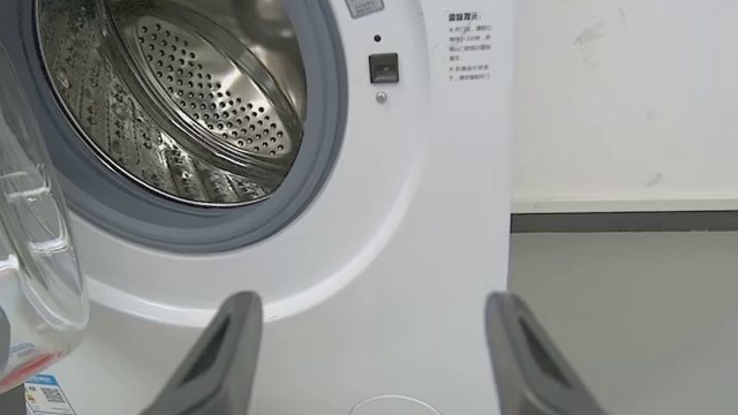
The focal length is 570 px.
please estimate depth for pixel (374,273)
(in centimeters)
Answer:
52.2 centimeters
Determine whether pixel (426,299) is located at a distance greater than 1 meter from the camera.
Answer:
Nope
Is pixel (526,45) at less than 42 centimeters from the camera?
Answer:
Nope
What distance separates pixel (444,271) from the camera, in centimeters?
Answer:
50.9 centimeters
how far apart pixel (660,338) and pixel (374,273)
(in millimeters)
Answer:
553 millimeters
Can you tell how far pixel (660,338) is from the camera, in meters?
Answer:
0.840 meters
